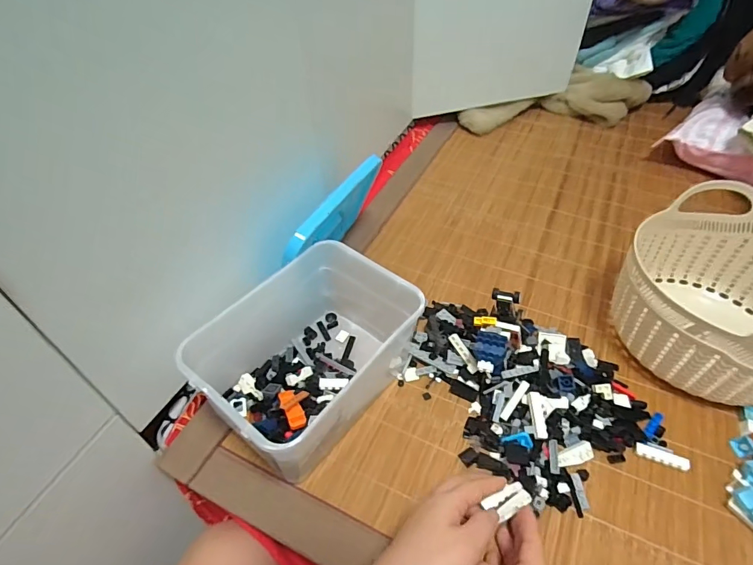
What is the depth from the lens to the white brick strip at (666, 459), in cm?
43.5
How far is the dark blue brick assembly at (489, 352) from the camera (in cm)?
48.0
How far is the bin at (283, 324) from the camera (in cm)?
45.6
